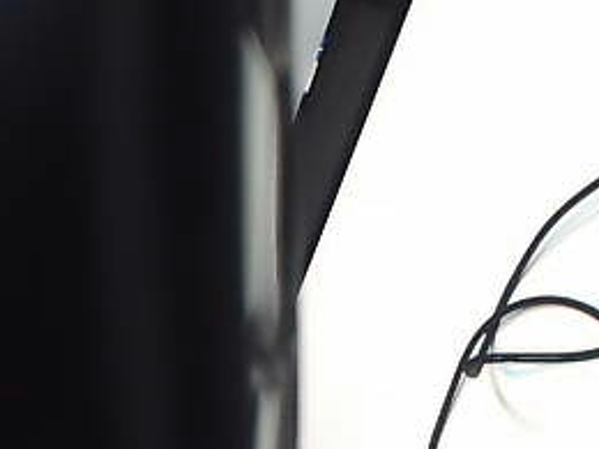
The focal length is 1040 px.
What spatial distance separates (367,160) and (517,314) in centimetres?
32.4

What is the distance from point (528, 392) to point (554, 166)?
102 mm

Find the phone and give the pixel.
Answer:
(26, 298)

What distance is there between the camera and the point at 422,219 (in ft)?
1.928

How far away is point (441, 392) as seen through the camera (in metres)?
0.485

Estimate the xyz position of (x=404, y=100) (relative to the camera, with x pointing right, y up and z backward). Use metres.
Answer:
(0.070, 0.083, -0.699)

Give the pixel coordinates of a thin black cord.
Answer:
(540, 358)

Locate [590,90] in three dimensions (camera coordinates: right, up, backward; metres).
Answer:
(0.121, 0.055, -0.434)

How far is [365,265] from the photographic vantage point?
2.189ft

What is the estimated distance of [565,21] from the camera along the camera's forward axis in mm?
484

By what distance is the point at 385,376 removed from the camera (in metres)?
0.565

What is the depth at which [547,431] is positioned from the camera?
1.240ft

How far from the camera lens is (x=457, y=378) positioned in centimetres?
46.8

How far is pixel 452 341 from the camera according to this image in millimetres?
491

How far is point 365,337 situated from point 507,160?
17.1 cm

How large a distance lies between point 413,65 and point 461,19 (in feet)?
0.239

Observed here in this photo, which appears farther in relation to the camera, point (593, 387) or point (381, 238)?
point (381, 238)
